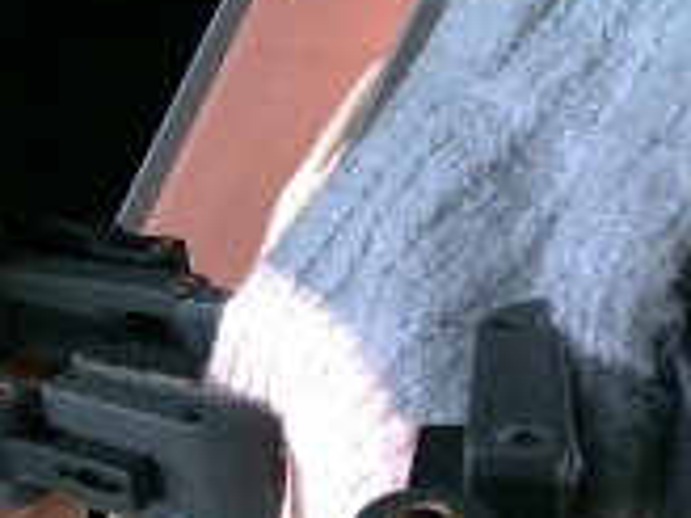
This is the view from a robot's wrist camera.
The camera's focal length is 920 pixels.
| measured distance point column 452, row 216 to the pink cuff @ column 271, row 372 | 42 mm |
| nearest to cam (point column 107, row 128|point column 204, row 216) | point column 204, row 216 |
